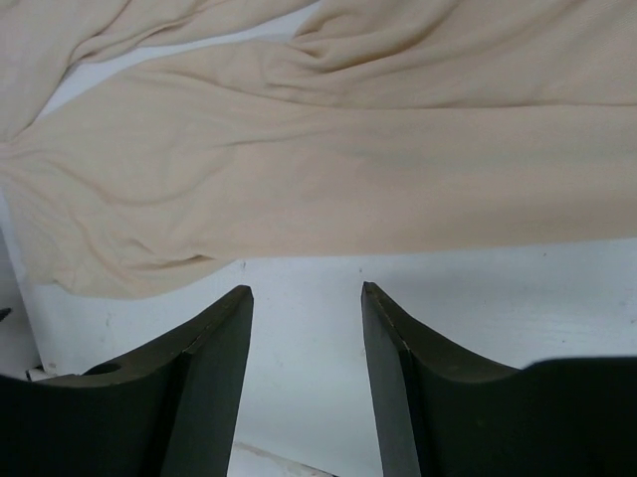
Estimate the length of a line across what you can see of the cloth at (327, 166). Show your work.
Physical size ≈ 14.8 cm
Endpoints: (310, 19), (338, 253)
Size in pixels = √((338 - 310)² + (253 - 19)²) = 236 px
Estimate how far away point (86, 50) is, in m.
0.377
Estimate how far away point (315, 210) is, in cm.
26.8
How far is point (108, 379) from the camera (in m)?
0.064
